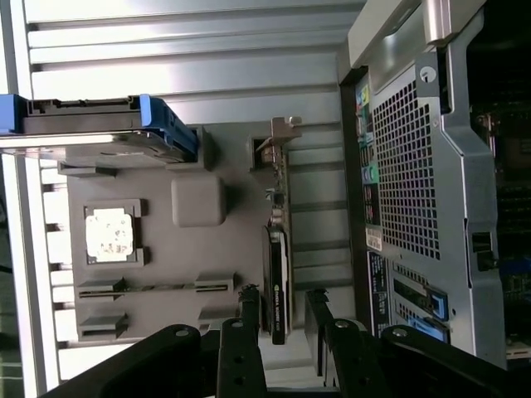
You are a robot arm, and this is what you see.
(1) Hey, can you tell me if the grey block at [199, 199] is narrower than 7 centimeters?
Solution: Yes.
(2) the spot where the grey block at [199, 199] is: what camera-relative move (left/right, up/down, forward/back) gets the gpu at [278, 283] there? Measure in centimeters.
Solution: left: 4.7, then up: 6.3, then back: 6.8
